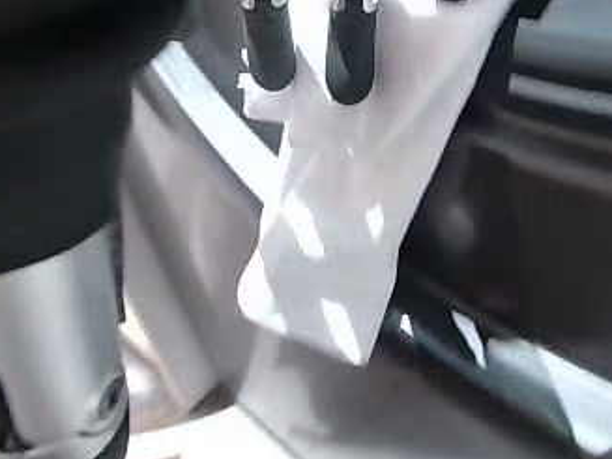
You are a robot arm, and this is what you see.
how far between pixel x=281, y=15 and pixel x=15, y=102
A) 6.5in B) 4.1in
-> B
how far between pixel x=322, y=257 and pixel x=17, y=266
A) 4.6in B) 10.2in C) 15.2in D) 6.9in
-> A
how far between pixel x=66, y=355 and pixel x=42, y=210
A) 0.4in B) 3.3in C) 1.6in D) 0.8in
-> D
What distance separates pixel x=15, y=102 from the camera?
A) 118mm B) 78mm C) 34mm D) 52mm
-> D
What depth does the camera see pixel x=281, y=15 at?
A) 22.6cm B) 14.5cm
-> B
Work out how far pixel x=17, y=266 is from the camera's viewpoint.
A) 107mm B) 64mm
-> B
